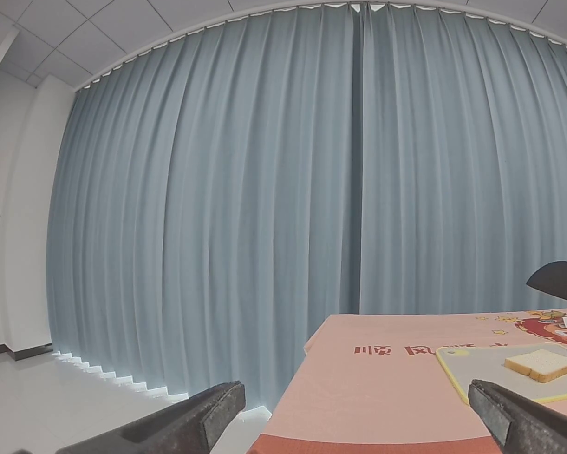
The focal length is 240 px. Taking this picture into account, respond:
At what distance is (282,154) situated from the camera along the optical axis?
4.515 ft

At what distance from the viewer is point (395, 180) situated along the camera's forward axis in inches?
46.09

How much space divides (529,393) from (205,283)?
145.9cm

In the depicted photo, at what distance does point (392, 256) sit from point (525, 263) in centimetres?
79.3

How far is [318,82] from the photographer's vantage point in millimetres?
1400

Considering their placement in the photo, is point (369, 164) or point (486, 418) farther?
point (369, 164)

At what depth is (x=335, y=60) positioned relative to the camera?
1403mm

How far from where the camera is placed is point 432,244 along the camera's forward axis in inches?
42.28

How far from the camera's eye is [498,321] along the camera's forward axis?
0.439 m

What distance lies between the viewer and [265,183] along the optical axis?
138.6 cm

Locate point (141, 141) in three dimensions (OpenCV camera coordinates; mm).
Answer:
(-1080, -650, 1753)

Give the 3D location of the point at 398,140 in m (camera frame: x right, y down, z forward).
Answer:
(0.589, -0.483, 1.184)

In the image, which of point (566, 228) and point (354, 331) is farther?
point (566, 228)

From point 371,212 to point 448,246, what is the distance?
44.2cm

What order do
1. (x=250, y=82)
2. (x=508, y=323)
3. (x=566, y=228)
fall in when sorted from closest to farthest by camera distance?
(x=508, y=323)
(x=566, y=228)
(x=250, y=82)

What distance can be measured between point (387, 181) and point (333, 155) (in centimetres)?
32.1

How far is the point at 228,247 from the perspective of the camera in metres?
1.408

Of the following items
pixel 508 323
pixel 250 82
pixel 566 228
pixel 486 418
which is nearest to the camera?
pixel 486 418

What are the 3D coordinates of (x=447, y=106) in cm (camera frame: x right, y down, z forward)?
(90.4, -75.7, 115.7)

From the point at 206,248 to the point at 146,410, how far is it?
3.588 ft

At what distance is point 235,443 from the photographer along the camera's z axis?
0.963 metres

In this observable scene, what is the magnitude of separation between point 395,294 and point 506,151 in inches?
42.37

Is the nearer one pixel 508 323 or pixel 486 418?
pixel 486 418
